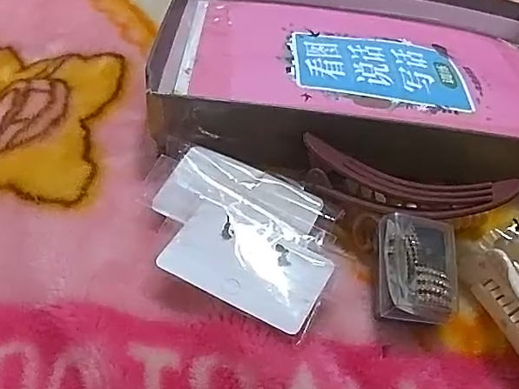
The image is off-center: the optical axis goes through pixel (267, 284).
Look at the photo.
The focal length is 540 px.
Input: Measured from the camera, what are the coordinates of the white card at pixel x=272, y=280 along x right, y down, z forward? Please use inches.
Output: (0.0, 0.4, 8.5)
